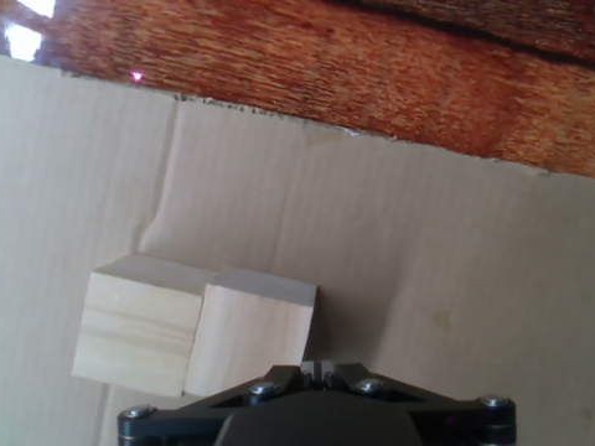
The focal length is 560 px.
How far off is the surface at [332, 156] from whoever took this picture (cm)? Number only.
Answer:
35.0
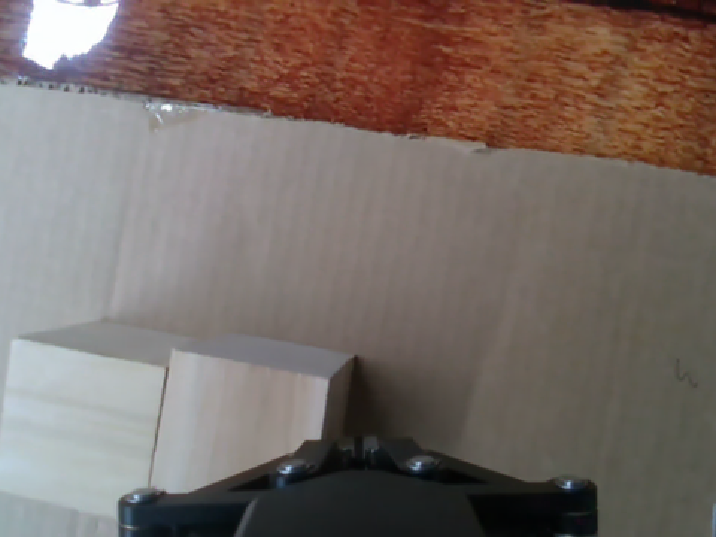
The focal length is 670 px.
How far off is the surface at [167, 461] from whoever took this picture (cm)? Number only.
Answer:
23.5
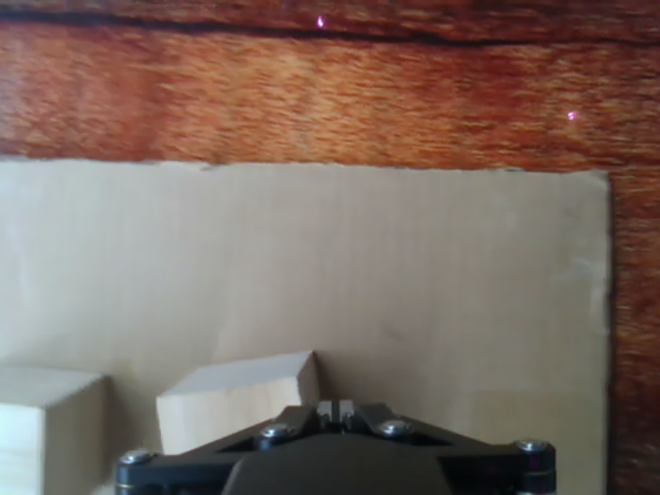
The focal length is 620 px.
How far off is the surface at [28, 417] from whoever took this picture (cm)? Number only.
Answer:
25.3
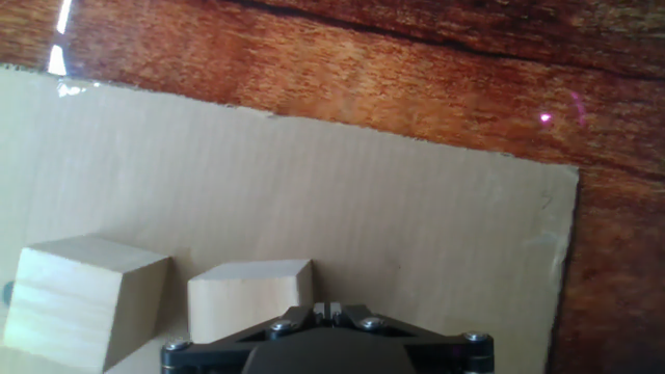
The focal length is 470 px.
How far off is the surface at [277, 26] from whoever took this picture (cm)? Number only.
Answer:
31.1
